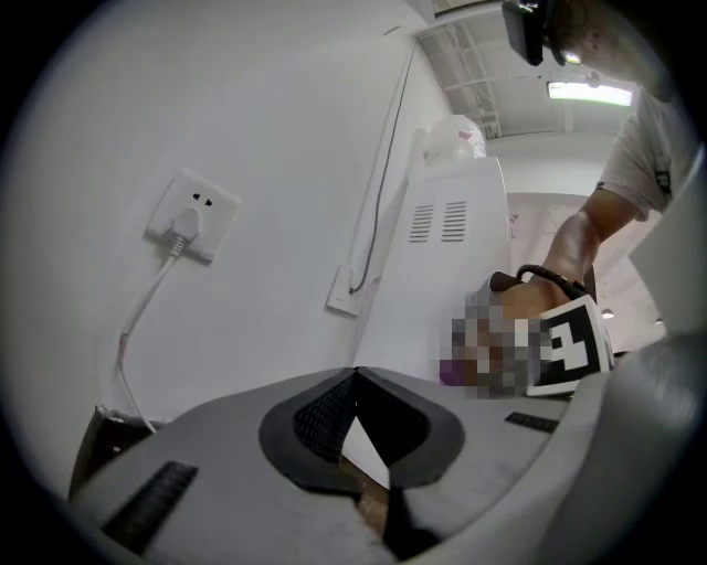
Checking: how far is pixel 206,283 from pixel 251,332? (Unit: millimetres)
91
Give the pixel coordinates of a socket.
218,221
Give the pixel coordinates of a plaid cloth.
can't see any plaid cloth
